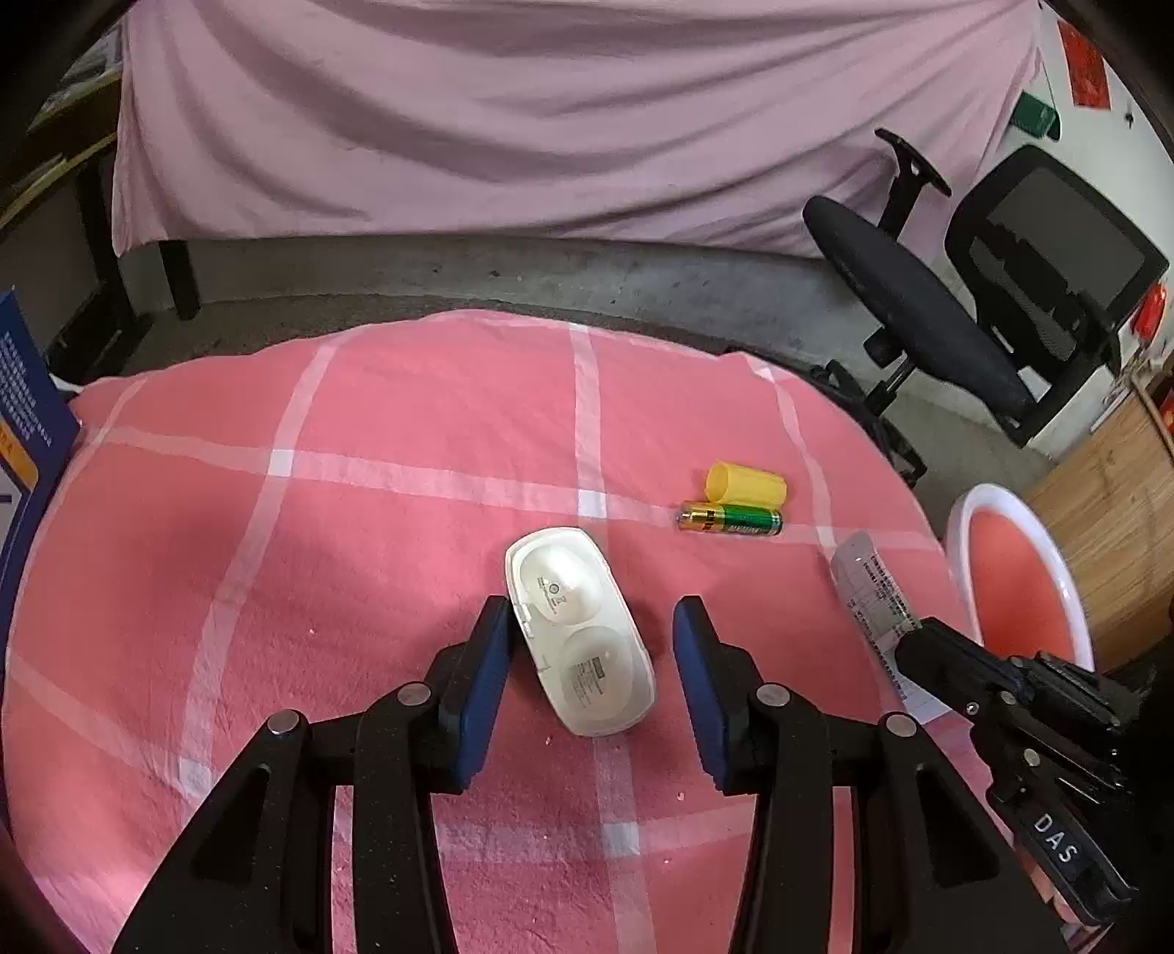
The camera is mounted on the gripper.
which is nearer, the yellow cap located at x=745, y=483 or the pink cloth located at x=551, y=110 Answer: the yellow cap
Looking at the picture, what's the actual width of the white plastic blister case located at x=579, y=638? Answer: 2.8 centimetres
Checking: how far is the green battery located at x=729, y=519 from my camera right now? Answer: 15.1 centimetres
